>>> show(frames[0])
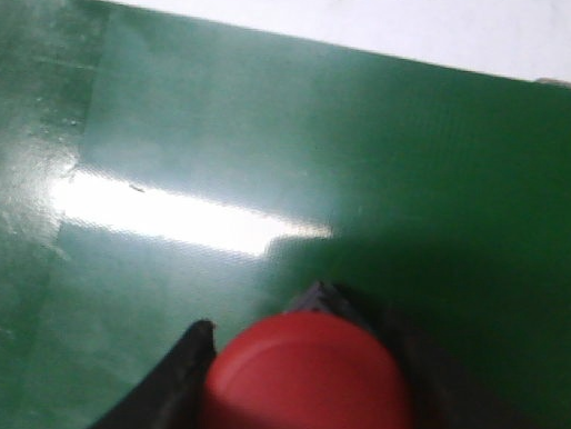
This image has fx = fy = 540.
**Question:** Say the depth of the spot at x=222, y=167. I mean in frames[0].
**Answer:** Maybe 0.172m.

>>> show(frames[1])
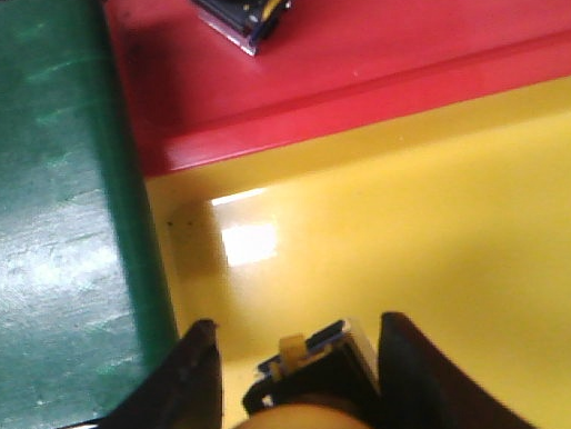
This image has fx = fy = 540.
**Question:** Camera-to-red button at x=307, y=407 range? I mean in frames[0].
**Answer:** Roughly 0.085m.

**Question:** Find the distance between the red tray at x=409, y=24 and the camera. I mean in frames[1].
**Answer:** It's about 0.248m away.

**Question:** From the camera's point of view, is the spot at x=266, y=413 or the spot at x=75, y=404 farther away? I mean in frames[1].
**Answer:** The spot at x=75, y=404 is further.

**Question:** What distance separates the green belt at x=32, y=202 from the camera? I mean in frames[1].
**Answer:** Depth: 0.191m.

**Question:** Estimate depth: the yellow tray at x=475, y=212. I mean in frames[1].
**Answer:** The yellow tray at x=475, y=212 sits about 0.245m away.

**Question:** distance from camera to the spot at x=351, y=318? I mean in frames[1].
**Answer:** 0.248m, roughly.

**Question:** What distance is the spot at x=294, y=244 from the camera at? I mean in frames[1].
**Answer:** Roughly 0.251m.

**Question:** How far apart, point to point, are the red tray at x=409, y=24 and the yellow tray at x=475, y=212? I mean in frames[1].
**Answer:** I get 0.091m.

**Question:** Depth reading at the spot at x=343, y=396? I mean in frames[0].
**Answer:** Roughly 0.086m from the viewpoint.

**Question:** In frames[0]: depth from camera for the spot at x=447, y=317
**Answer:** Roughly 0.162m from the viewpoint.

